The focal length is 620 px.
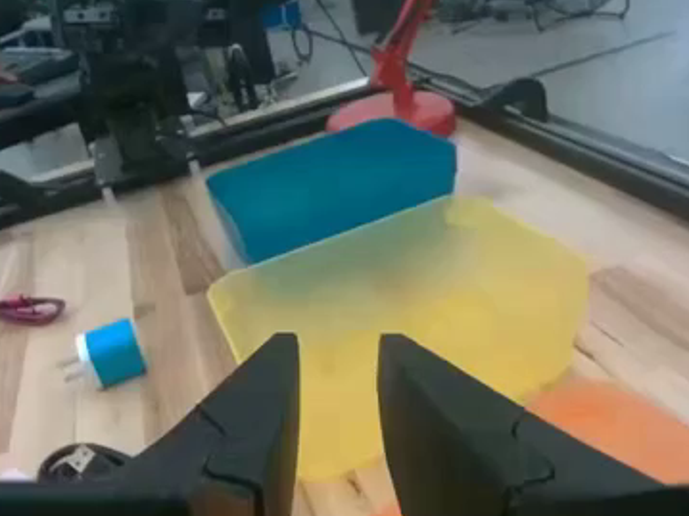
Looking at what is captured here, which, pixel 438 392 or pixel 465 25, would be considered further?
pixel 465 25

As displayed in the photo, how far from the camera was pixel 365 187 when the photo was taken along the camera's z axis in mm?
455

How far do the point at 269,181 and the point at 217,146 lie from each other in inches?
9.57

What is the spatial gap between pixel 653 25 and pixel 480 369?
4.022 m

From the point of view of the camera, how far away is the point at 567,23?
4.051 meters

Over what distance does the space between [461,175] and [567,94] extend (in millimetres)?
2903

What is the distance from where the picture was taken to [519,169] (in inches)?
23.37

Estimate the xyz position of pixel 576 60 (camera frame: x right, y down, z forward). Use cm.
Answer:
(128.0, -110.4, 359.2)

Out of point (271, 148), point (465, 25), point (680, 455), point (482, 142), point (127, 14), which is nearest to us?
point (680, 455)

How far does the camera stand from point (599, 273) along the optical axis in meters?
0.437

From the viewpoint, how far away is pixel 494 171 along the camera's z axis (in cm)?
59.9

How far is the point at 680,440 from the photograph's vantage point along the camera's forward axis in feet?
1.021

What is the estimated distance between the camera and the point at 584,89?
323.8 centimetres

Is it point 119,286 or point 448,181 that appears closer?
point 448,181

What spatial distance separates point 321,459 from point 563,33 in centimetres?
415.8

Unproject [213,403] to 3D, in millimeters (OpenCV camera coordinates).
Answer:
(-16, 18, 76)

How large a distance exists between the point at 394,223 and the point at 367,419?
13.0cm

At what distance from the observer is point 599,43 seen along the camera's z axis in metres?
3.725

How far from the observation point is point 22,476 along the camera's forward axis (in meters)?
0.352

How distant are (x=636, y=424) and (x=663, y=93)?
10.163ft

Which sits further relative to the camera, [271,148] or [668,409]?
[271,148]

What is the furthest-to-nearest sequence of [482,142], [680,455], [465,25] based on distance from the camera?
1. [465,25]
2. [482,142]
3. [680,455]

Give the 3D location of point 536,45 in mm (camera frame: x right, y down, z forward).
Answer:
(1102, -1241, 3723)
